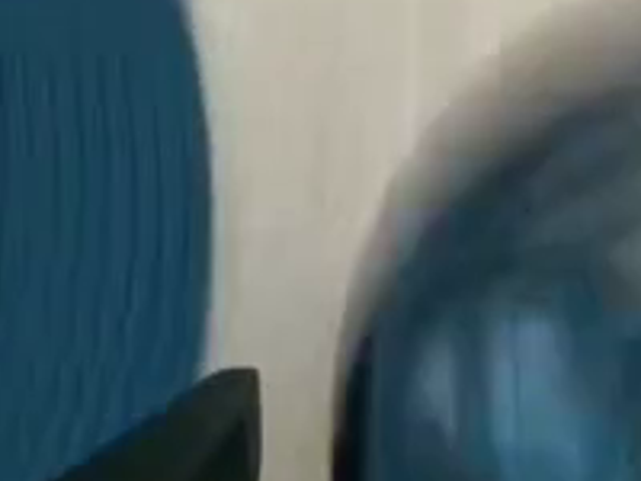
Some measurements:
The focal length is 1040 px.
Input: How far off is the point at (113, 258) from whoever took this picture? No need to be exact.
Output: 200 mm
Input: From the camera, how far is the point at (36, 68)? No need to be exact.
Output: 207 mm
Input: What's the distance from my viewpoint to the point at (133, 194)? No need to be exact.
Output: 203 mm
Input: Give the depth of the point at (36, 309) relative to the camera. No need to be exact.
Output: 198 mm
